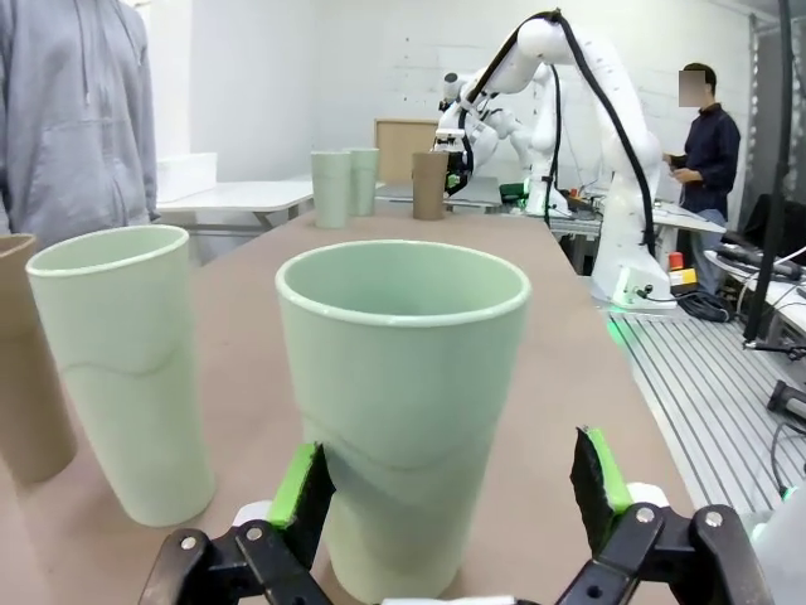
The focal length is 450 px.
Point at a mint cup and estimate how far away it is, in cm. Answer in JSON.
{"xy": [399, 402], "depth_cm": 13.1}
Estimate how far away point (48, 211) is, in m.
0.55
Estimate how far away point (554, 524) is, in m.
0.24
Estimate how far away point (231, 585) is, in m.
0.09
